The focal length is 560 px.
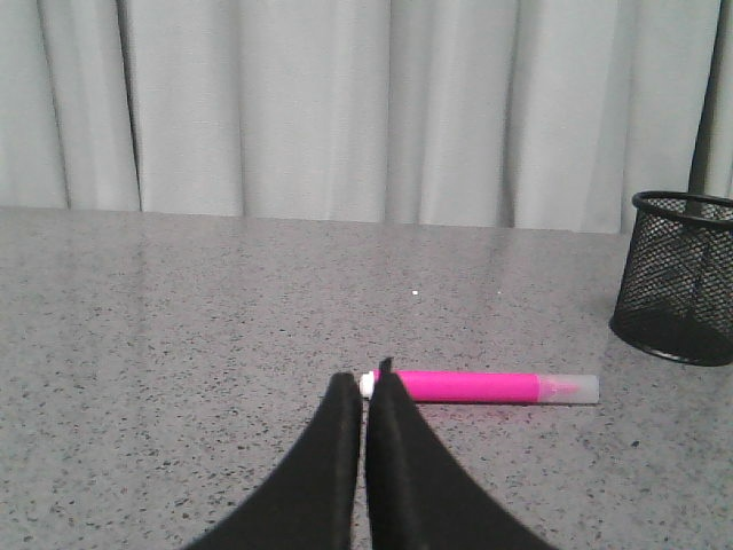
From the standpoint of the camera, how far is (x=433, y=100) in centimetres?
61.0

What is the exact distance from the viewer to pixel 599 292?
19.23 inches

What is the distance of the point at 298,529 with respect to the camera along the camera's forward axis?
6.3 cm

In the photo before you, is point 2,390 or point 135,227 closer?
point 2,390

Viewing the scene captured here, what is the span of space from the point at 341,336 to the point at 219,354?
80 millimetres

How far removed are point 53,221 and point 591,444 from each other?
523 mm

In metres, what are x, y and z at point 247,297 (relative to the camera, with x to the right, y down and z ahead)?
(-0.089, 0.034, 0.424)

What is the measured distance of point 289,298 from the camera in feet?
1.401

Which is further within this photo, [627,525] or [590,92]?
[590,92]

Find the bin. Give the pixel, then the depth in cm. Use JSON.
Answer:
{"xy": [677, 279], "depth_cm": 36.4}

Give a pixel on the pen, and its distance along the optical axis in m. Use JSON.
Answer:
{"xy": [482, 386], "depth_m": 0.308}

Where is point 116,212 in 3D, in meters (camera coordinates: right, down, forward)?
(-0.268, -0.043, 0.607)

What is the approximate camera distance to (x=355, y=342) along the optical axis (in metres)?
0.369

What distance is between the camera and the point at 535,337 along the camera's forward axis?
395mm

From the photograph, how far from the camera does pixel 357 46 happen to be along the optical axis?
565 millimetres

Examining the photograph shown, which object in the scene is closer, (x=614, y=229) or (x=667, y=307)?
(x=667, y=307)

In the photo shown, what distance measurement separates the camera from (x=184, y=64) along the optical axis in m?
0.564

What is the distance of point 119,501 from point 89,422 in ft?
0.196

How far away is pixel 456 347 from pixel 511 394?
68 millimetres
